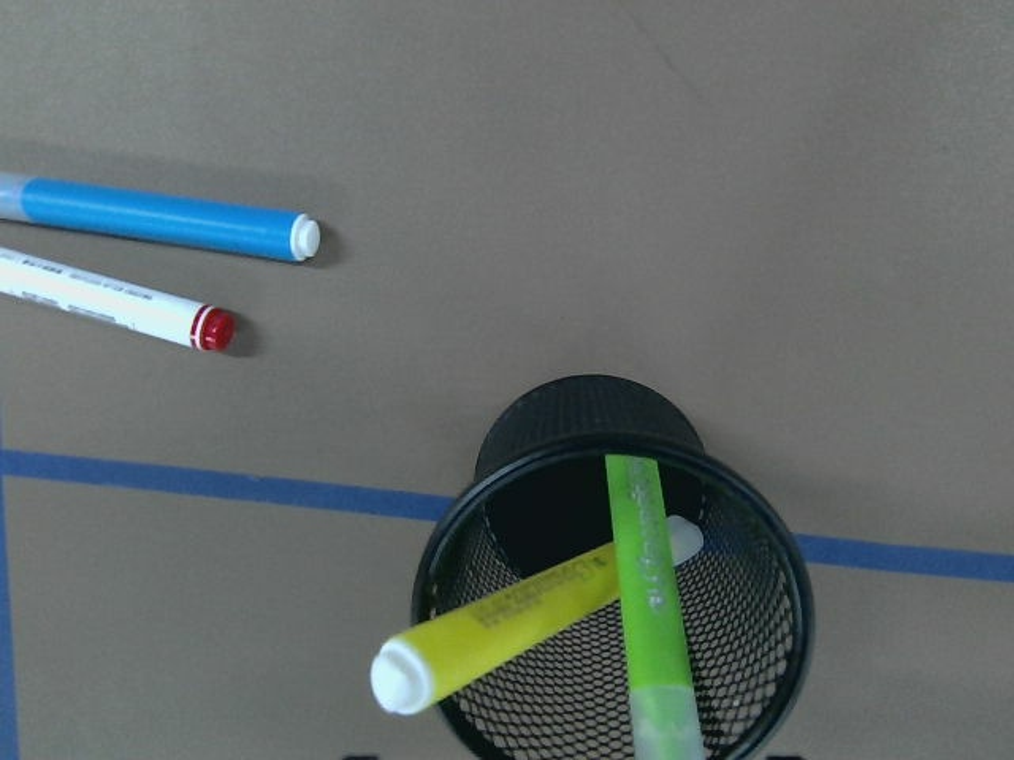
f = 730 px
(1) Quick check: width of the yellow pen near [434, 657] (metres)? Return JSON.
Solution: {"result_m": 0.015}
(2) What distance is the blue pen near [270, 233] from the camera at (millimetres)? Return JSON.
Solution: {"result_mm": 237}
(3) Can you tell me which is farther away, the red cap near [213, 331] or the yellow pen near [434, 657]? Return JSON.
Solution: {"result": "red cap"}
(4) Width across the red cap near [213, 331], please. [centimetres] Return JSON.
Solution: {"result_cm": 1.3}
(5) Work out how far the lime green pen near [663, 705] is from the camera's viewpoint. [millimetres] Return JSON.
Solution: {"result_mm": 167}
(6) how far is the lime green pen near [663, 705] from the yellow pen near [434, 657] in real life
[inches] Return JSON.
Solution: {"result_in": 2.2}
